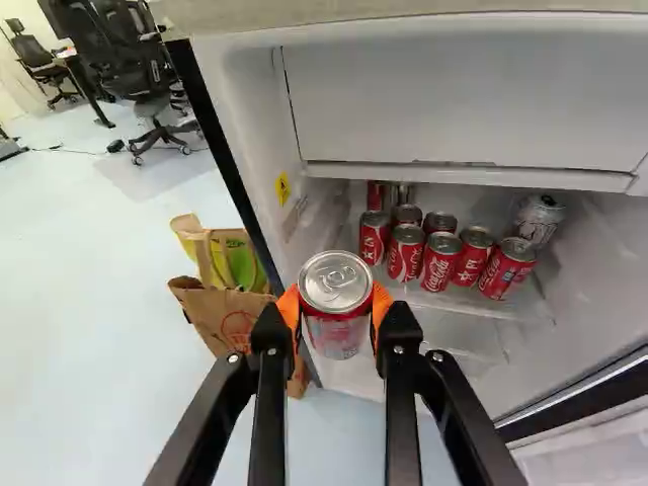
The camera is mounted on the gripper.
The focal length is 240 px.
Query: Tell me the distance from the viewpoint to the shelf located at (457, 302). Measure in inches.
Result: About 16.4 in
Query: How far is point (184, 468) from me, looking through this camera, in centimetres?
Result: About 7.9 cm
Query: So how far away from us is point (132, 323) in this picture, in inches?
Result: About 36.6 in
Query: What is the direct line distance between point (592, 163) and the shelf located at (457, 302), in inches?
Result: About 10.4 in
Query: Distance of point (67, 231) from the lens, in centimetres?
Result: About 141.1 cm
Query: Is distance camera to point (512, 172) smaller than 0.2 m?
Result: No
